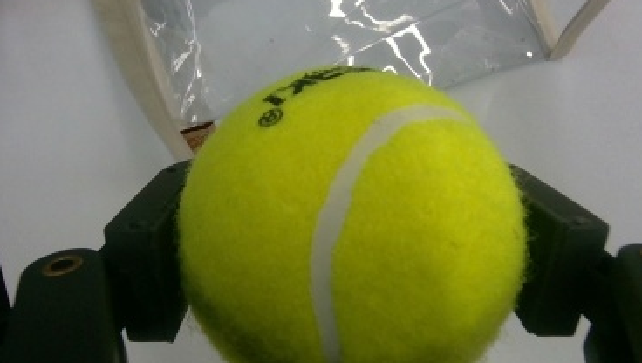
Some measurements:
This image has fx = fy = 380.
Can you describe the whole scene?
A bright yellow-green tennis ball with a white curved seam and black printing sits between two dark gripper fingers. Behind it is a clear plastic item with beige edging, lying on a pale surface. A small bit of something brown shows near the plastic's lower left corner.
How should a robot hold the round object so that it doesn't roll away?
Grip it firmly from opposite sides.
what depth is the ball near (377, 208) at
Use cm. Reply in plain English.
It's 6 cm away.
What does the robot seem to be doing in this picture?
It seems to be gripping a tennis ball between its two fingers.
